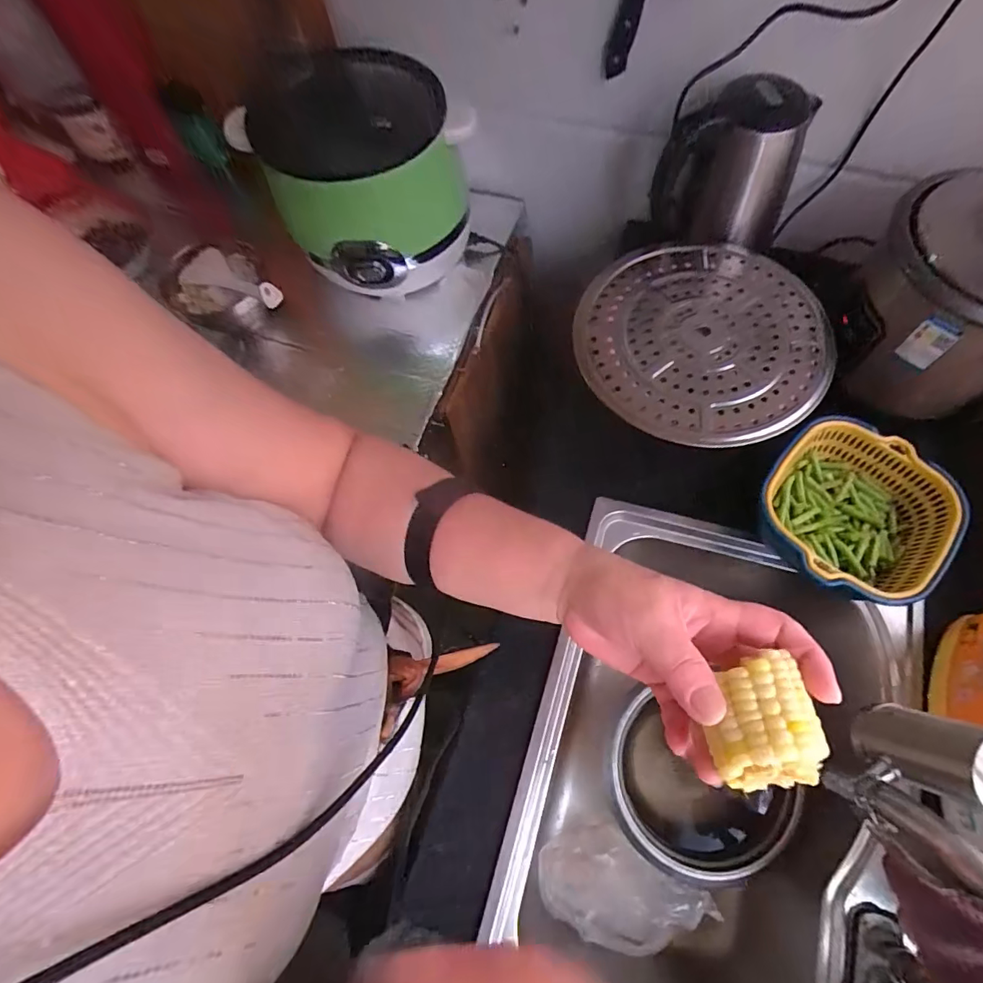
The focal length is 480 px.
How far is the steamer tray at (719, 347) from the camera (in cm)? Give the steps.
Edges: (573, 350), (837, 350)
Physical span: about 33.2 cm
Span in the image = 837 - 573 = 264 px
Depth = focal length * physical span / span in the image = 480 * 33.2 / 264 = 60.4 cm
